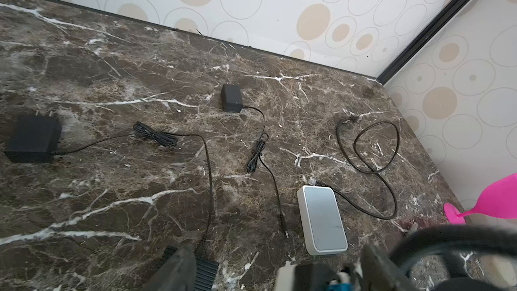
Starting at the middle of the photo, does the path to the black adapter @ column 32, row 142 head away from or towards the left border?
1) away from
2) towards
2) towards
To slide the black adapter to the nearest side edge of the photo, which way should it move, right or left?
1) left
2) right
1) left
